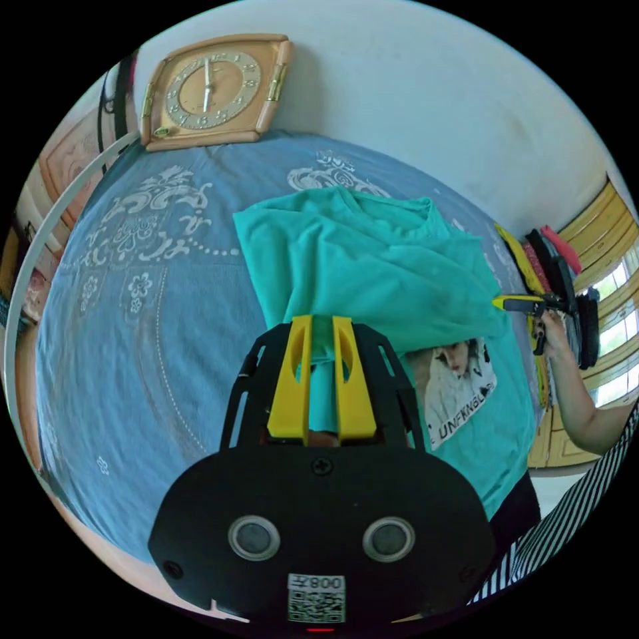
(1) I'd like the distance from the camera to the surface at (222, 397). I need it in inches. Answer in JSON.
Solution: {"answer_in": 6.8}
(2) Is the surface at (468, 297) out past 9.2in from the camera? Answer in JSON.
Solution: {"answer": true}
(3) Which one is deeper in the image, the surface at (269, 180) or the surface at (218, 255)? Answer in JSON.
Solution: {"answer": "surface at (269, 180)"}
(4) How far away does the surface at (185, 275) sit from the point where this was shot (inches)? Answer in JSON.
Solution: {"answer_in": 8.0}
(5) Is the surface at (299, 269) in excess of 4in from the lens? Answer in JSON.
Solution: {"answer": true}
(6) Based on this photo, what's the distance between the surface at (468, 297) and the surface at (299, 269) (inches)? Answer in JSON.
Solution: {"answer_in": 14.0}
(7) Work out how far the surface at (220, 342) is from the camera's viewpoint. I need it in inches. Answer in JSON.
Solution: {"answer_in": 7.5}
